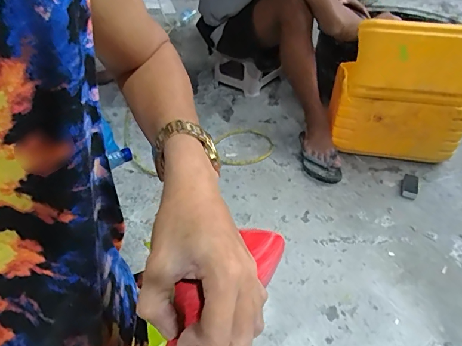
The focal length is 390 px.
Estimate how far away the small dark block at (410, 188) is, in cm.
119.5
